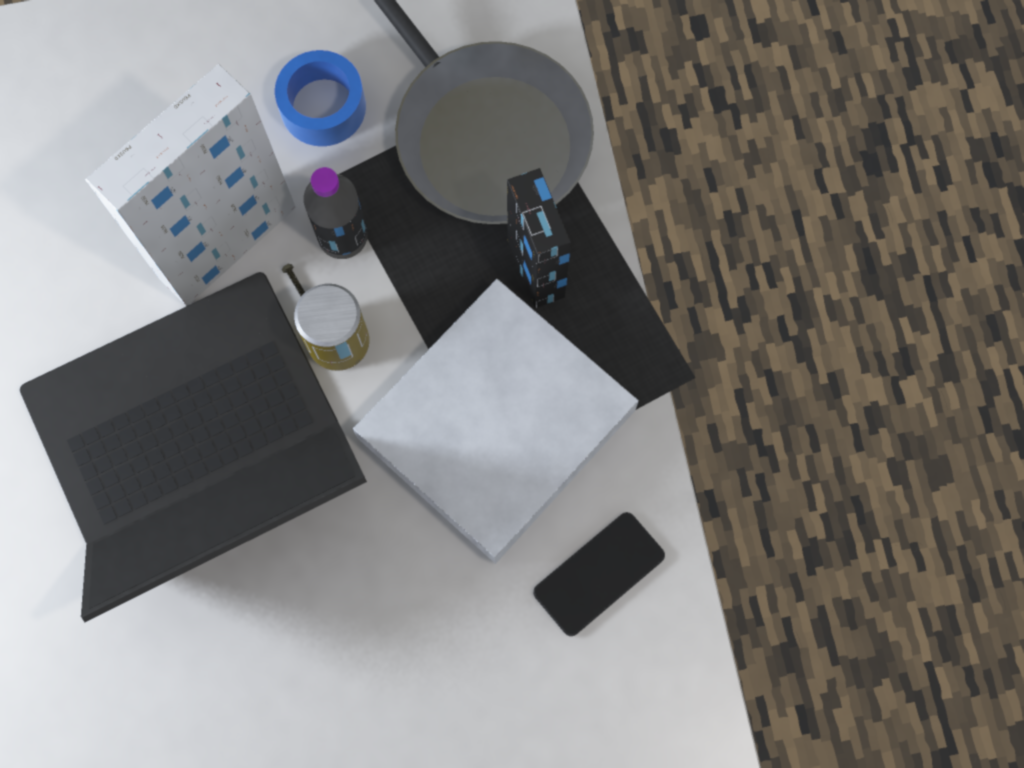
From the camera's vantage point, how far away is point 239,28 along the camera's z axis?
69.98 inches

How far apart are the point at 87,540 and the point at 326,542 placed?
0.27 m

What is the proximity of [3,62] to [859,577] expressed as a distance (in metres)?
1.59

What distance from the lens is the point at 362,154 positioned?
173.3 cm

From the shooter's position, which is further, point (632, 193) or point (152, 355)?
point (632, 193)

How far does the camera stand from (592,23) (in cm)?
270.9

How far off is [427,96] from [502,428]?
43.9cm

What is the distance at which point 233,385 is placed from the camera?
64.70 inches

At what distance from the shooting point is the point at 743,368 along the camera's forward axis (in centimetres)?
253.0

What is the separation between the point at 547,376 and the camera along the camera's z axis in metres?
1.60

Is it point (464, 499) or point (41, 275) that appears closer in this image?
point (464, 499)

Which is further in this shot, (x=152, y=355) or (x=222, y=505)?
(x=152, y=355)

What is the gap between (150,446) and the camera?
1625 mm

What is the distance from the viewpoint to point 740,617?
2415mm

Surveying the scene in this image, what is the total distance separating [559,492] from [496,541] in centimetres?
10.3

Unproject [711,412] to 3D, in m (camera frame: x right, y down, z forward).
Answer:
(0.357, 0.051, 2.509)

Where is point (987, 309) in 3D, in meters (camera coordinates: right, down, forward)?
(0.868, -0.136, 2.558)
